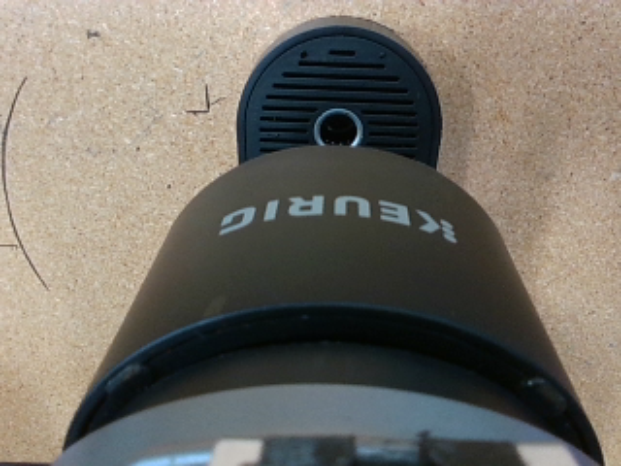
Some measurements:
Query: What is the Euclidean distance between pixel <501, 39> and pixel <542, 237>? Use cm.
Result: I get 14.0 centimeters.
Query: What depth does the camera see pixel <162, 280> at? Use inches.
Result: 5.4 inches from the camera.
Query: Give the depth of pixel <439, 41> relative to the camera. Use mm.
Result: Close to 347 millimeters.
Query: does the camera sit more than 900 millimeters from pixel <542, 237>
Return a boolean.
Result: false
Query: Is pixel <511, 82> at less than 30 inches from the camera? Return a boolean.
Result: true
